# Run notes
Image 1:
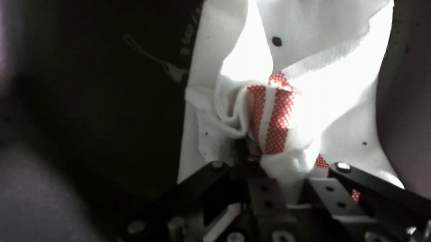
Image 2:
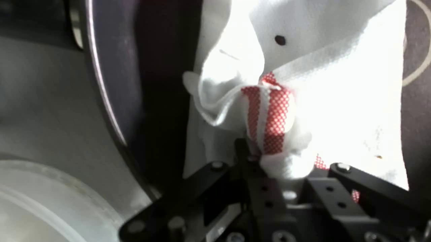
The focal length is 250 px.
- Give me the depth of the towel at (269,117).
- The camera is 12.3 centimeters from the towel at (269,117).
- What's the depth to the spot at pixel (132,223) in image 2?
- The camera is 8.4 centimeters from the spot at pixel (132,223) in image 2.
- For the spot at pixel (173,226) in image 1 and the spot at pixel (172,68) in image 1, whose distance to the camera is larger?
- The spot at pixel (172,68) in image 1.
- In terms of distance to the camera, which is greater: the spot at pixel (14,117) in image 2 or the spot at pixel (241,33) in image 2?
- The spot at pixel (14,117) in image 2, it's more distant.
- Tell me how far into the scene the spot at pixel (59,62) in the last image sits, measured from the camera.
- 19.8 centimeters from the camera.
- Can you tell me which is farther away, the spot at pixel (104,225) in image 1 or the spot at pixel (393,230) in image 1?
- The spot at pixel (104,225) in image 1 is further.
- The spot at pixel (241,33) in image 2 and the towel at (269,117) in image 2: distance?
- Roughly 5.8 centimeters.
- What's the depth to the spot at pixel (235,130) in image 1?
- 14.1 centimeters, roughly.
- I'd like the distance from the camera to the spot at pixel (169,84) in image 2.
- Around 17.7 centimeters.
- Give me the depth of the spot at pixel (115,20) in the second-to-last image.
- Estimated at 14.5 centimeters.
